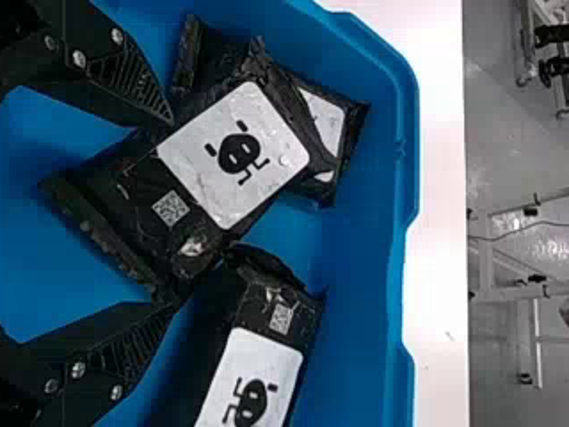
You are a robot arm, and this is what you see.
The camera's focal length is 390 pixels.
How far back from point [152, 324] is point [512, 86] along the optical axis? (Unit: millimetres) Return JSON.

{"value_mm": 2337}

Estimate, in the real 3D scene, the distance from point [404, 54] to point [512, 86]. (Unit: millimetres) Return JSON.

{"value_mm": 2601}

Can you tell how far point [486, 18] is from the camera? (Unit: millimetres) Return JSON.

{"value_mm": 2477}

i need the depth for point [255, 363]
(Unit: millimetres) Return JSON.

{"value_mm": 201}

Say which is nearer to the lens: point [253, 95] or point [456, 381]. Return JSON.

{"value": "point [253, 95]"}

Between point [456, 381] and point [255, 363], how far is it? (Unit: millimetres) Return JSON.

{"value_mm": 247}

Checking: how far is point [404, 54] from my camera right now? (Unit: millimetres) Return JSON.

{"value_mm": 413}

